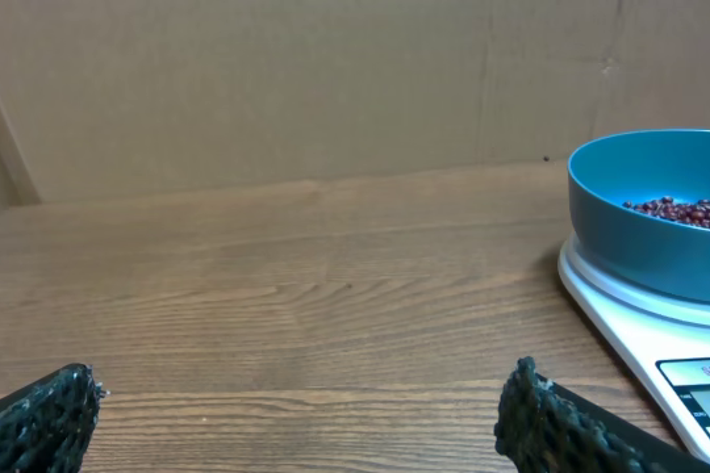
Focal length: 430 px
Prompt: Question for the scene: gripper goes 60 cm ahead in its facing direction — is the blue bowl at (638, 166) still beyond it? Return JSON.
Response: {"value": false}

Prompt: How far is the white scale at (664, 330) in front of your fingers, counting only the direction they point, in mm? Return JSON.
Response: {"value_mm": 151}

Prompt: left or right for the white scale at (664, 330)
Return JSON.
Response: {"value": "right"}

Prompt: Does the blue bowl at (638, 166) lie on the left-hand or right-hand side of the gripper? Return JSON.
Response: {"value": "right"}

